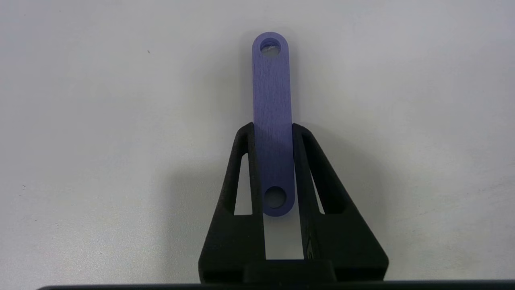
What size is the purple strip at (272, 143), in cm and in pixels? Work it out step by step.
Actual span ≈ 8.3 cm
Edge pixels: (268, 32), (276, 216)
Apparent span = √((276 − 268)² + (216 − 32)²) = 184 px
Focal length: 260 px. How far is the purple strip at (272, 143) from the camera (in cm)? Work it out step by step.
Distance = focal length × actual span / apparent span = 260 × 8.3 / 184 = 11.7 cm
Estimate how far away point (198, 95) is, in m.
0.13
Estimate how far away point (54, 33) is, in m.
0.14
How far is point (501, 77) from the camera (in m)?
0.13
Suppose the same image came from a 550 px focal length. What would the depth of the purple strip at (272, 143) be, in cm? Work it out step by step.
Distance = focal length × actual span / apparent span = 550 × 8.3 / 184 = 24.8 cm
